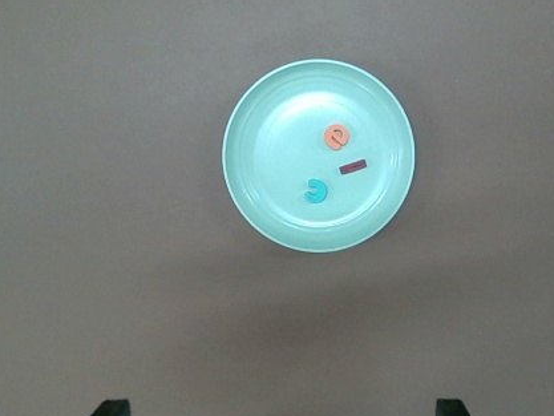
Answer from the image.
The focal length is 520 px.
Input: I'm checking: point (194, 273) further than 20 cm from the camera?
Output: yes
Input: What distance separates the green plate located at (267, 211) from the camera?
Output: About 55.3 cm.
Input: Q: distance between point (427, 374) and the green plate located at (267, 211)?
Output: Around 26.7 cm, point to point.
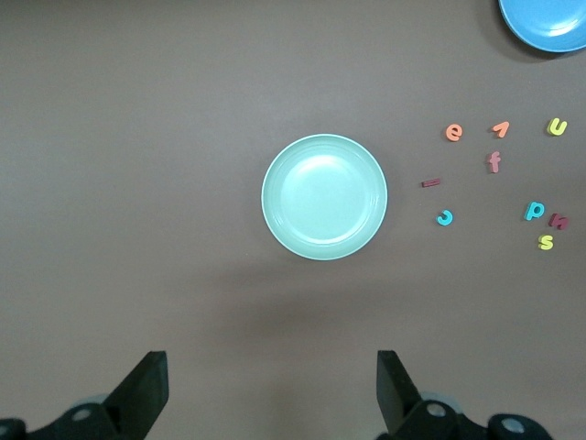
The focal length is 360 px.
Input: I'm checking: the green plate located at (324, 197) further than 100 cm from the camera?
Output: no
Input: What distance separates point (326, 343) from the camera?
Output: About 61.5 cm.
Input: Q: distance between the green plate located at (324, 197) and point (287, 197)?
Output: Around 6.1 cm, point to point.
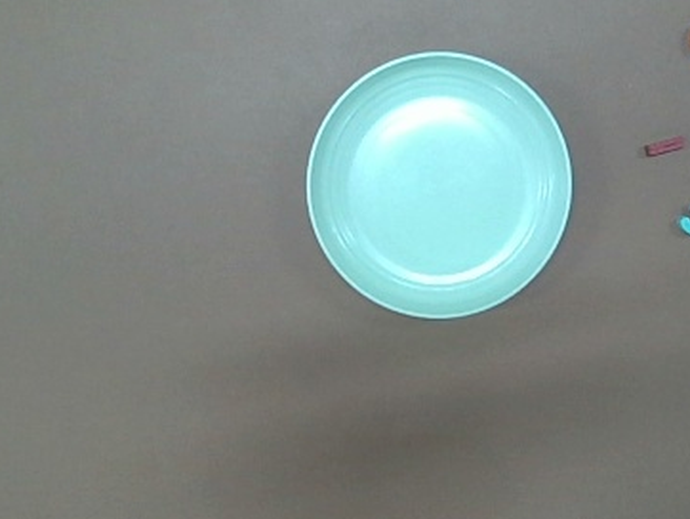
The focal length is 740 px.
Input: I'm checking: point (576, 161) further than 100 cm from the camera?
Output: no
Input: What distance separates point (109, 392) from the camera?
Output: About 62.2 cm.
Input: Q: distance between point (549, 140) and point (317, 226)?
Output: Around 18.5 cm, point to point.
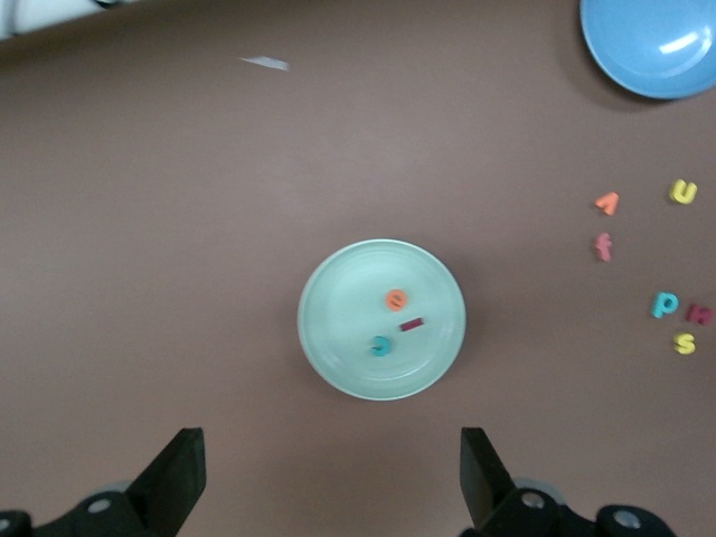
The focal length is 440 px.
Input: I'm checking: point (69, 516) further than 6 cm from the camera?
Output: yes
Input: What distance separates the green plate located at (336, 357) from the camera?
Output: About 53.9 cm.
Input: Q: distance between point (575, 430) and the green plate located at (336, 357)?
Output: Around 32.5 cm, point to point.
